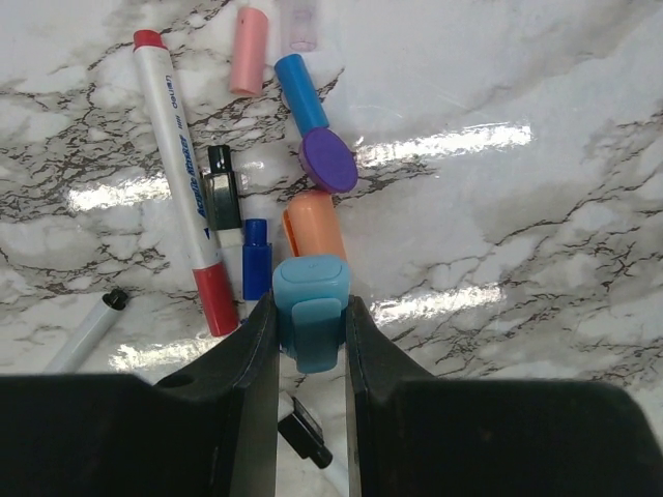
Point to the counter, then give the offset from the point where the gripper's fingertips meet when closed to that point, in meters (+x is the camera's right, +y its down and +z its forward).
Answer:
(539,228), offset (0.103, -0.031, 0.041)

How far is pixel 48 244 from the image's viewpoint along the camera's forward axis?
0.167 meters

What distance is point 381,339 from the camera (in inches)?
3.97

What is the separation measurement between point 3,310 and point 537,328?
0.792 feet

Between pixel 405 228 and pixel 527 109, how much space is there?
3.00 inches

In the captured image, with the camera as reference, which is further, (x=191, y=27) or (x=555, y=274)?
(x=555, y=274)

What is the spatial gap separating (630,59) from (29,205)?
10.53 inches

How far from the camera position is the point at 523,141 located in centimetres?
18.2

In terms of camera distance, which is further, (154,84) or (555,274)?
(555,274)

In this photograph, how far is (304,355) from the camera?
0.136 m

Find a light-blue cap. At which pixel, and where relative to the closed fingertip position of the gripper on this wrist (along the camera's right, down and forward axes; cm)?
(311, 289), offset (-0.1, -0.8, -2.4)

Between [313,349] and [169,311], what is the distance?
78mm

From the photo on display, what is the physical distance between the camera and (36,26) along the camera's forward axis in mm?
154

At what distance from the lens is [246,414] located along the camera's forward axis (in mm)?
78

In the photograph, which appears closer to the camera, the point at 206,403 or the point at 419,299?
the point at 206,403

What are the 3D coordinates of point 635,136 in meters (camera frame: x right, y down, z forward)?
(0.141, -0.055, 0.188)

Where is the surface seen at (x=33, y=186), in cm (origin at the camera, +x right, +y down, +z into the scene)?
(-12.2, -2.7, 16.3)

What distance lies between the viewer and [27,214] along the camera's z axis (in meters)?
0.164

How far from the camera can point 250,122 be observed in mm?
168
